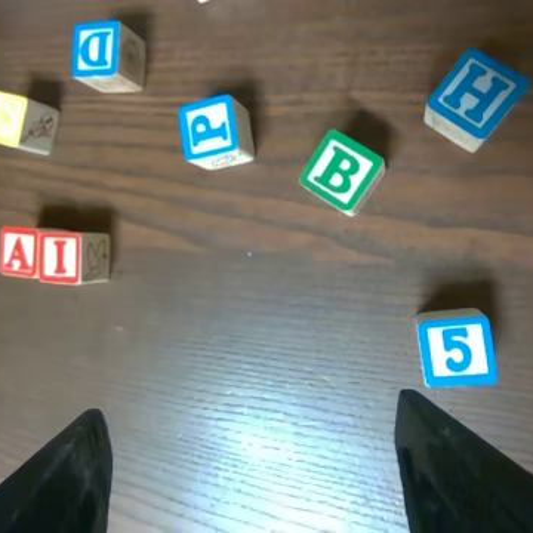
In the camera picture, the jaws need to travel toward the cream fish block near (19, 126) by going up.
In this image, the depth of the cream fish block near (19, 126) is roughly twenty-eight centimetres.
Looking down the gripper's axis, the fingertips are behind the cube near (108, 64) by twenty-one centimetres.
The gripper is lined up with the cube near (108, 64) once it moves seven centimetres left and six centimetres up.
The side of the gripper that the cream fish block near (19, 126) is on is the left.
